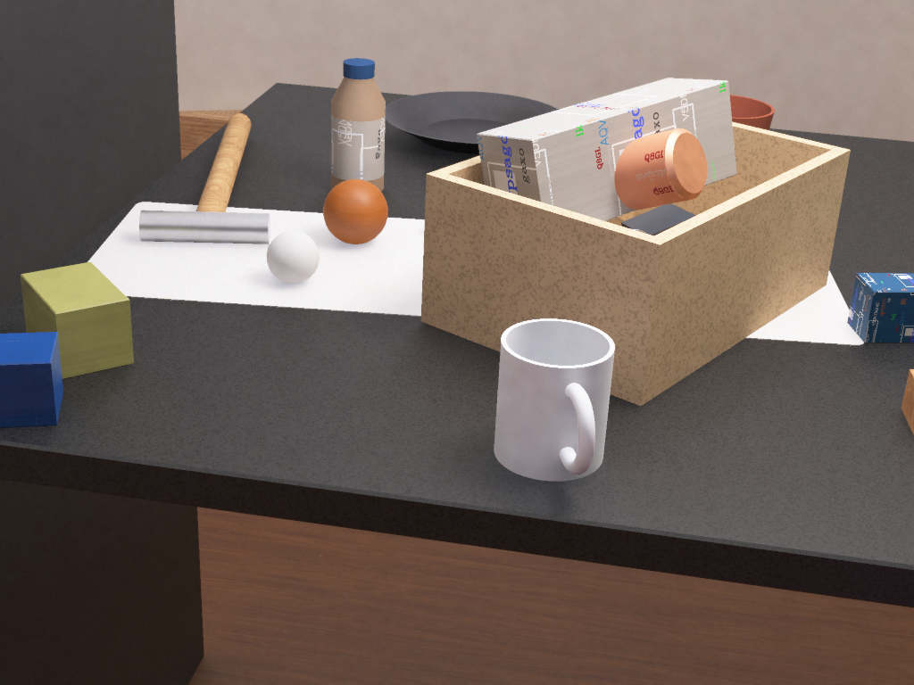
What's the depth of the bottle at (358, 126) in this frame? Use a full sentence.
Answer: The bottle at (358, 126) sits 126.4 centimetres from the camera.
What's farther from the viewpoint: the hammer at (212, 202) or the plate at (460, 116)? Use a full sentence.
Answer: Of the hammer at (212, 202) and the plate at (460, 116), the one farther from the camera is the plate.
Does the box at (79, 317) sit beyond the 140 centimetres mark from the camera? Yes or no?
Answer: No.
Farther one, pixel (708, 199) or pixel (475, 274)? Use a full sentence.
Answer: Seen from the camera, of pixel (708, 199) and pixel (475, 274) the further one is pixel (708, 199).
ok so pixel (665, 304) and pixel (218, 202), which one is further away from the camera in this shot
Use a full sentence.
Answer: In terms of distance to the camera, between pixel (665, 304) and pixel (218, 202) the larger belongs to pixel (218, 202).
Estimate the camera's range to pixel (567, 491). Use a full sentence.
Answer: The distance between the lens and pixel (567, 491) is 82.3 centimetres.
Can you tell if pixel (418, 658) is closer to the camera than pixel (511, 198)? Yes or no?
Answer: No.
What distance is there between the box at (79, 317) and pixel (511, 198)? Use a full sentence.
Answer: The direct distance between the box at (79, 317) and pixel (511, 198) works out to 30.9 centimetres.
